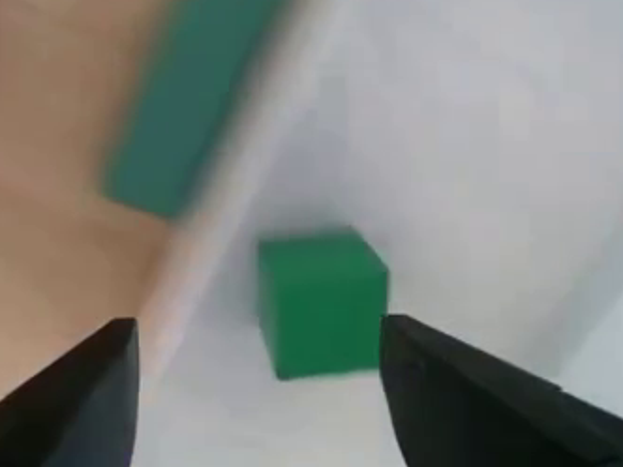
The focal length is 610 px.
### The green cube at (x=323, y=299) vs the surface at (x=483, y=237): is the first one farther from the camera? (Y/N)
N.

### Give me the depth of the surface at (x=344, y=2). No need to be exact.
Roughly 16 centimeters.

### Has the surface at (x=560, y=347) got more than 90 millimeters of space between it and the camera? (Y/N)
Y.

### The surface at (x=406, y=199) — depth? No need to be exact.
Roughly 19 centimeters.

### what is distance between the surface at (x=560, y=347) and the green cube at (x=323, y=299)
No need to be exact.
Roughly 10 centimeters.

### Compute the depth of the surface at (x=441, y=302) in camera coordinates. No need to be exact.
Roughly 21 centimeters.

